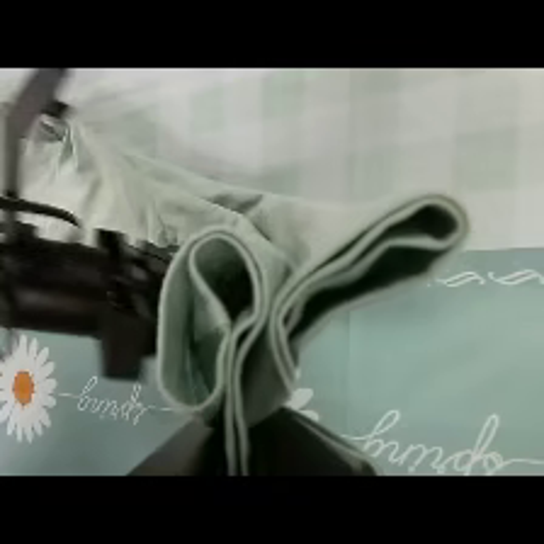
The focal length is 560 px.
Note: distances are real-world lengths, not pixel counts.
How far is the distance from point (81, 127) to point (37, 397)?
0.299 meters

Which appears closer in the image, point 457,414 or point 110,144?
point 457,414

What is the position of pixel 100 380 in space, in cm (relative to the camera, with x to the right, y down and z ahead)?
(-13.8, 7.9, 56.7)

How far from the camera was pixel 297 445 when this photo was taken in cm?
14.8

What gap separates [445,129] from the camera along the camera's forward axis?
38.2cm

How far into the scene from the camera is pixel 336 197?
42.6 cm

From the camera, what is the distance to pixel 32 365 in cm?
63.2

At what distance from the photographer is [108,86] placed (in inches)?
22.42

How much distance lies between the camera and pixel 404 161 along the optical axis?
0.397m

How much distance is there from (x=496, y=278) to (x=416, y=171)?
93 millimetres

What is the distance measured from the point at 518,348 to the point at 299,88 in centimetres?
25.4

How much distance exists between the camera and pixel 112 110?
0.565 m

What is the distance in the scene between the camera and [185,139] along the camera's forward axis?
511 millimetres

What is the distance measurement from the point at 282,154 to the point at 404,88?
0.341 feet

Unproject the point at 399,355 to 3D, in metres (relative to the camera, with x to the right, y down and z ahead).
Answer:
(0.116, 0.038, 0.396)

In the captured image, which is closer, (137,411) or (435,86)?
(435,86)

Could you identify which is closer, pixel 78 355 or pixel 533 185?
pixel 533 185

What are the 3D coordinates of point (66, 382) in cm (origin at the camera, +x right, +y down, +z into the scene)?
(-18.2, 8.6, 59.7)

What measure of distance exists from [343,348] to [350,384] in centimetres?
2.8

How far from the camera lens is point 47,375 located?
0.617m

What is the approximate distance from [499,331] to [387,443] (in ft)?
0.361
